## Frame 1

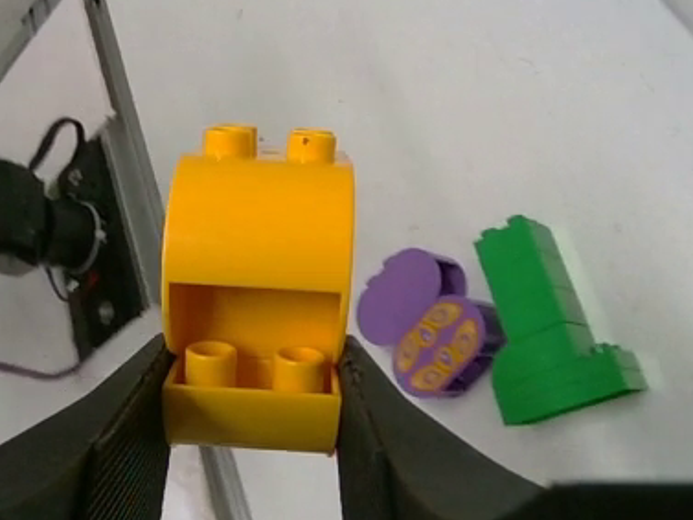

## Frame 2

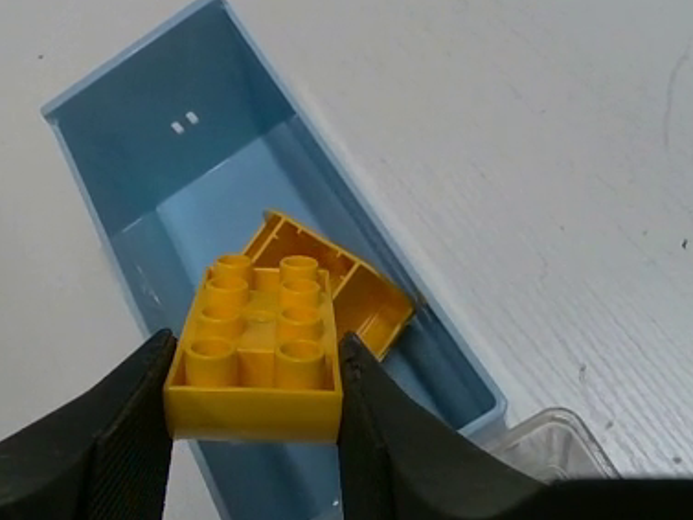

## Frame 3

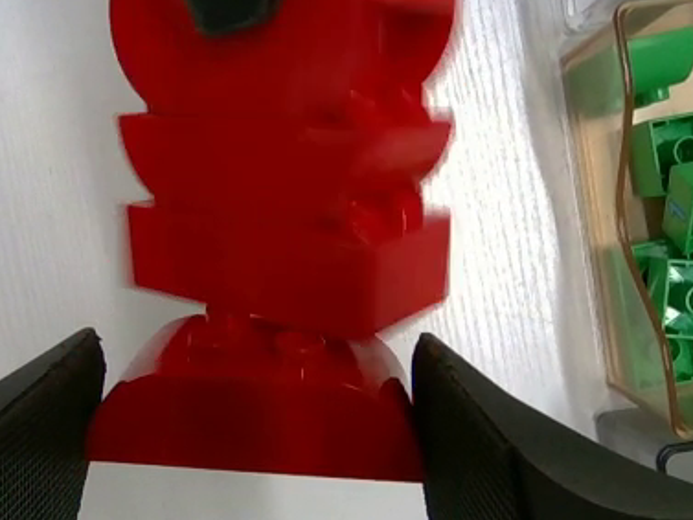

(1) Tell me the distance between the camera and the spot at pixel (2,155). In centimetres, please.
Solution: Around 31.3 cm.
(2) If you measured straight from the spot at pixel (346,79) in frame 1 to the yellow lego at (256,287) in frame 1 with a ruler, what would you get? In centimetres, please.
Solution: It comes to 39.6 cm.
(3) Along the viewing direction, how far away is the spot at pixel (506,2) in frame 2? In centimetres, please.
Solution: It's roughly 30.1 cm from the lens.
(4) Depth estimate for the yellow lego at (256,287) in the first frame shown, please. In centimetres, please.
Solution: It's roughly 13.2 cm from the lens.
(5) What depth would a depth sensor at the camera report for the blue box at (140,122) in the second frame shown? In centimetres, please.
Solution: Its depth is about 26.2 cm.
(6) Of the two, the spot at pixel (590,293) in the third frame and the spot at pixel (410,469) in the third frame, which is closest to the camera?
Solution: The spot at pixel (410,469) in the third frame is closer to the camera.
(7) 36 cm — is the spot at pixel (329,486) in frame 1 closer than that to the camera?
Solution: no
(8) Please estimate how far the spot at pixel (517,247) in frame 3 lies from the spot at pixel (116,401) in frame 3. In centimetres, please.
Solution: Estimated: 23.8 cm.
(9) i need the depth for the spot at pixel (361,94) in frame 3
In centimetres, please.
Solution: Close to 11.4 cm.
